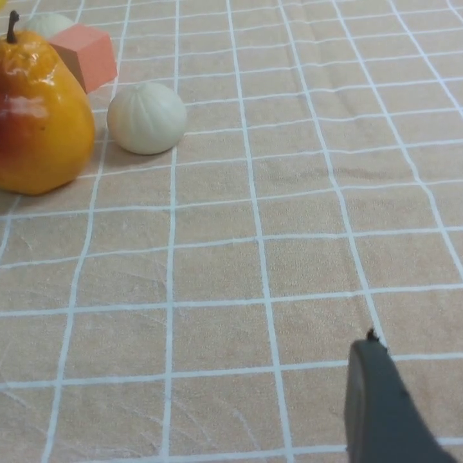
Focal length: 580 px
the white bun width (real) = 0.051 metres.
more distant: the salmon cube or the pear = The salmon cube.
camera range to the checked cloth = 0.332 metres.
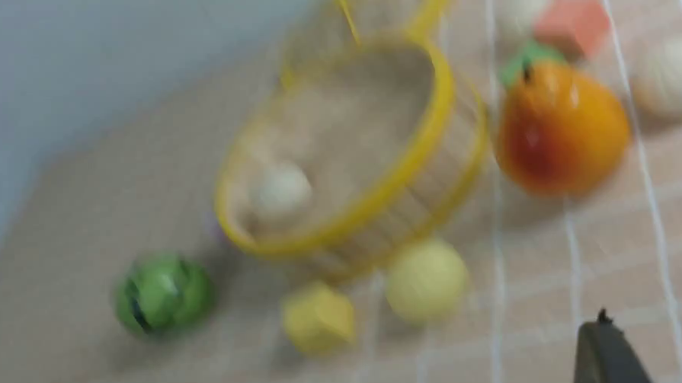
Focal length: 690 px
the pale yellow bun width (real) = 0.053 metres.
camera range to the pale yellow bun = 0.410 metres.
